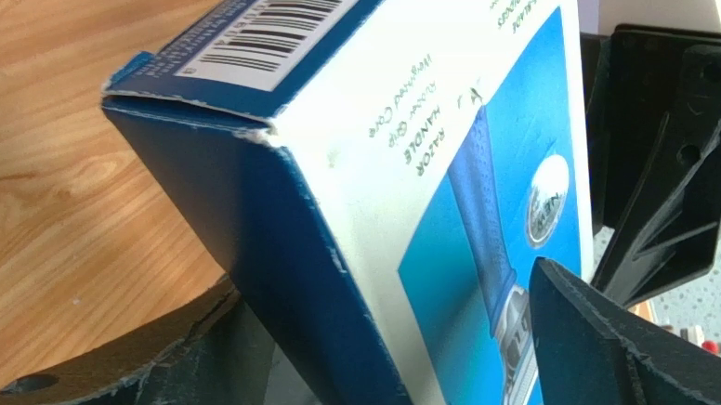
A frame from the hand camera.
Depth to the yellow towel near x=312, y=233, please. can't see any yellow towel
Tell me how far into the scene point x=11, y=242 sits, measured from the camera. 22.3 centimetres
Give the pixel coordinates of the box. x=363, y=135
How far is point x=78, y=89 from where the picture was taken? 25.4 centimetres
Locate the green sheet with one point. no green sheet in this image
